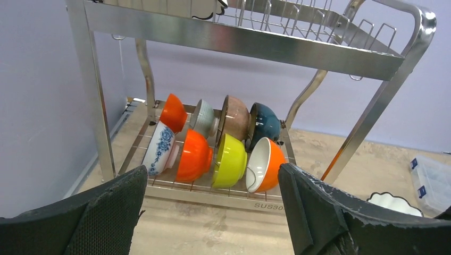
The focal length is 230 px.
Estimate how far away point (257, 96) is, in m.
0.732
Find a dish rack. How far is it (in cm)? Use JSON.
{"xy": [277, 36], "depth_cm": 24.5}
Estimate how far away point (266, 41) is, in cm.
24.9
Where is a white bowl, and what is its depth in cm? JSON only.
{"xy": [384, 199], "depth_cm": 52.4}
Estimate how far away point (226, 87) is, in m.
0.718
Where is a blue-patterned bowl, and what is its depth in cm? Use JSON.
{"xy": [265, 122], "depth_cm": 51.3}
